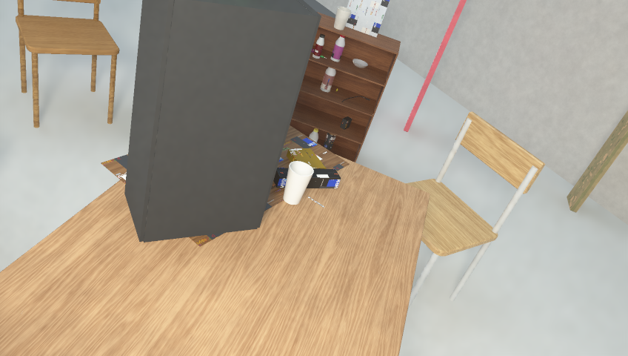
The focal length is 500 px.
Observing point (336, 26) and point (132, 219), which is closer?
point (132, 219)

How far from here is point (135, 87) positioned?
1023mm

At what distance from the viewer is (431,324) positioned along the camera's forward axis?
234.2 centimetres

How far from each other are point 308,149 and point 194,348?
2.534 feet

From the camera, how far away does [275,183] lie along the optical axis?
1.386m

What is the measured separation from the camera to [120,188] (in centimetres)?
119.7

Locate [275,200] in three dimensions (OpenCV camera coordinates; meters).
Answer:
(-0.103, 0.060, 1.328)

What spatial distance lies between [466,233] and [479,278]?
64.8 centimetres

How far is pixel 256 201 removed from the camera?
115.7cm

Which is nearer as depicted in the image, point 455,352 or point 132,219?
point 132,219

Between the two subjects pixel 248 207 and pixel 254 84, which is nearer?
pixel 254 84

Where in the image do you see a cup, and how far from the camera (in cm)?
(297, 182), 128.4 cm

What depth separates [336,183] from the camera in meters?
1.443

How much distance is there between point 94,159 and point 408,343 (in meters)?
1.817

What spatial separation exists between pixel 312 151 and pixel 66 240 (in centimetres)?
74.7

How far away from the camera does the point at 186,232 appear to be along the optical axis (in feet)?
3.664

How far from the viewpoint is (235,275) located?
107.7 centimetres

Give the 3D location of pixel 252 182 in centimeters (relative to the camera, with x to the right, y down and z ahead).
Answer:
(-13.7, 0.9, 111.3)
